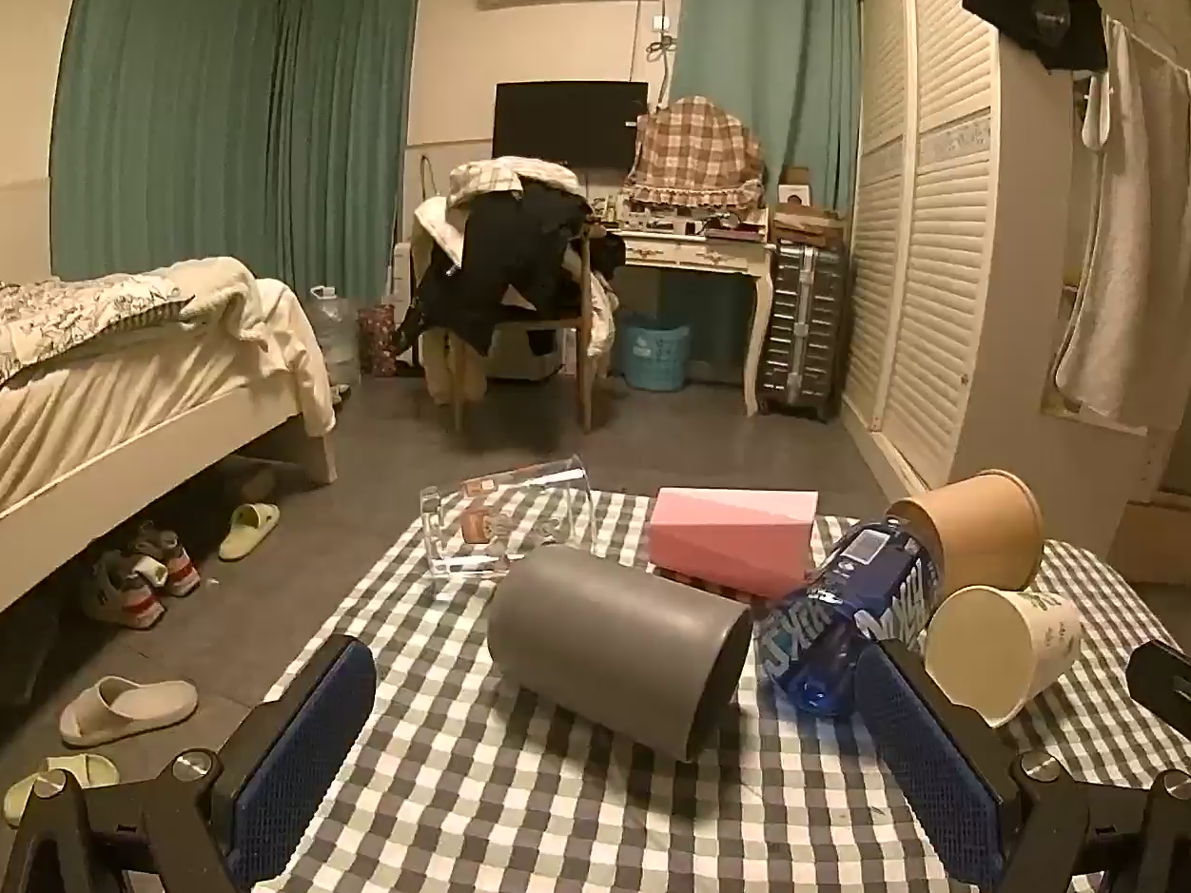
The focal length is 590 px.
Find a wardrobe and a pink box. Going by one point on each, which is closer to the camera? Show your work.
Wardrobe: at (929, 204), depth ≈ 146.3 cm
Pink box: at (730, 536), depth ≈ 32.8 cm
Compare the depths: 32.8 < 146.3
Closer to the camera: pink box
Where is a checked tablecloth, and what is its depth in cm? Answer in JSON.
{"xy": [540, 868], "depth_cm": 17.3}
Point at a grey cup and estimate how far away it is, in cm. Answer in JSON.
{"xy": [616, 648], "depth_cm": 21.5}
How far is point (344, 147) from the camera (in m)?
2.669
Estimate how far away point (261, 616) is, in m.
1.013
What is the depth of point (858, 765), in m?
0.223
